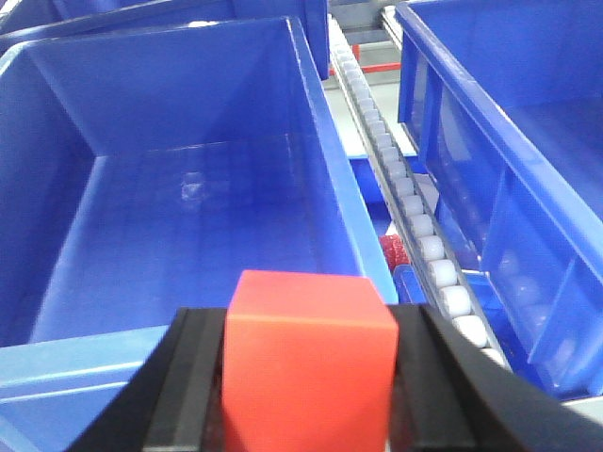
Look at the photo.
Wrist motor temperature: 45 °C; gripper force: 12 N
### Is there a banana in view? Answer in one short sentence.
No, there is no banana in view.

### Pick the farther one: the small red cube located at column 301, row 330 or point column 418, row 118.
Point column 418, row 118

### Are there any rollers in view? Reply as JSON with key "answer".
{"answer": "yes"}

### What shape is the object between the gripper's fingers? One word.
Cube

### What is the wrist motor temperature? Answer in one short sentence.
The wrist motor temperature is 45 °C.

